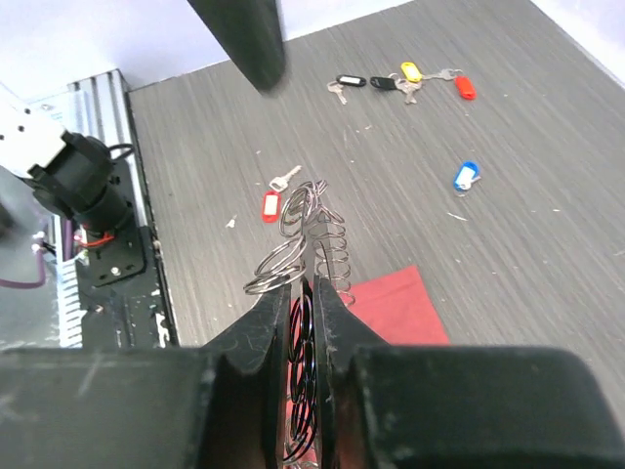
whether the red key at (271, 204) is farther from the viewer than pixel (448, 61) no
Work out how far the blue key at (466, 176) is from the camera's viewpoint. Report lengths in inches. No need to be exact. Close to 20 in.
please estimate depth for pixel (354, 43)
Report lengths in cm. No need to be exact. Depth: 65 cm.
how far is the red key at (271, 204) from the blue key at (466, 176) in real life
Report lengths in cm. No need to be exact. Around 26 cm, point to point.
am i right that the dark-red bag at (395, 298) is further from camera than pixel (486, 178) no
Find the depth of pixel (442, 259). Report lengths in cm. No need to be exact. 46 cm from the camera.
